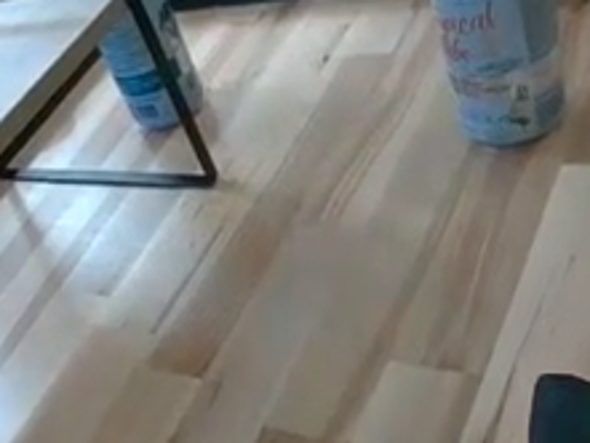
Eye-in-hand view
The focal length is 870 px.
In camera coordinates, the spot at (487, 84) has a depth of 49.1 centimeters.
Measured from the camera, the spot at (209, 364) is 45.2 centimeters away.
Between the spot at (273, 321) and the spot at (94, 233), the distance is 16.9 centimeters.
